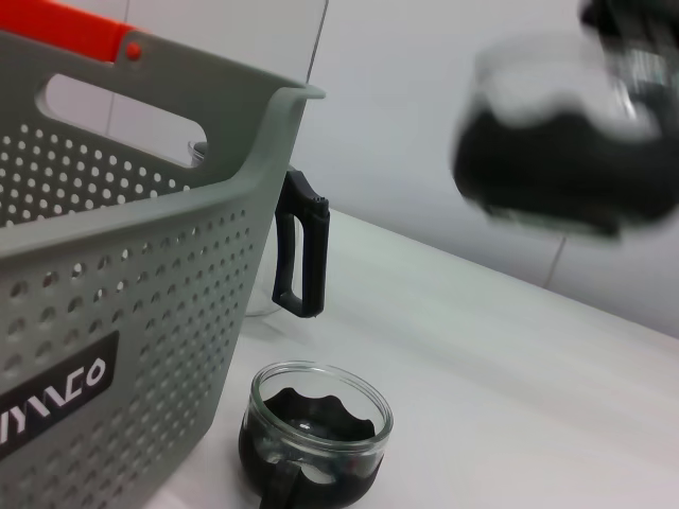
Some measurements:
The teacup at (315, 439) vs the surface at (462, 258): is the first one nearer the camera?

yes

